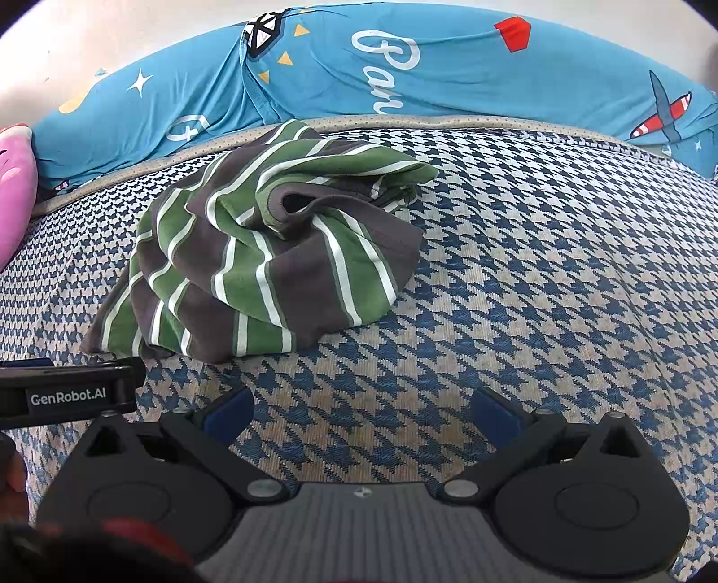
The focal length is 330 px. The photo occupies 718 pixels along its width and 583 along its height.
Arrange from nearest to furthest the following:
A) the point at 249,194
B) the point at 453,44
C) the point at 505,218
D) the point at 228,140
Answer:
the point at 249,194, the point at 505,218, the point at 453,44, the point at 228,140

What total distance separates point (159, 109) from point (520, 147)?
49.8 centimetres

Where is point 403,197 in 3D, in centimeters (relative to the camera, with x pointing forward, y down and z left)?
(26.9, -9.5, -3.5)

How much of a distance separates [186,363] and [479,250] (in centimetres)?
23.1

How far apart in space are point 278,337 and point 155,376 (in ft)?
0.343

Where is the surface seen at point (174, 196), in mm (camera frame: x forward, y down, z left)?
(239, -97, 159)

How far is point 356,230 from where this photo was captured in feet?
0.696

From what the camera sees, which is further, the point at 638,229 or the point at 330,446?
the point at 638,229

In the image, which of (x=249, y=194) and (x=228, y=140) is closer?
(x=249, y=194)

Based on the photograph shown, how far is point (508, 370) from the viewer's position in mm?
189

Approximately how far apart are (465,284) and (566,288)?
3.20 inches

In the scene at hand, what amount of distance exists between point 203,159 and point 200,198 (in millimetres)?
214

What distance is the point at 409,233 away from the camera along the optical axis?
21.5 centimetres

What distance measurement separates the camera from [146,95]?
343mm

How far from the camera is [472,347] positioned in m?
0.201

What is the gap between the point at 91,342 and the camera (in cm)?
19.9

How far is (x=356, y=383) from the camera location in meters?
0.196

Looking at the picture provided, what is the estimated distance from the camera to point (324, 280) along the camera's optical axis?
0.205 m

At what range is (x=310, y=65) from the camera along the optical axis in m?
0.337

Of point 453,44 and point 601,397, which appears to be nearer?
point 601,397

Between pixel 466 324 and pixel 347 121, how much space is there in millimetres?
304

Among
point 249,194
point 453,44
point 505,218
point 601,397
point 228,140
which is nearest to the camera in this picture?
point 601,397

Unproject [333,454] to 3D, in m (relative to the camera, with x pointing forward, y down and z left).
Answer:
(0.171, 0.079, 0.016)
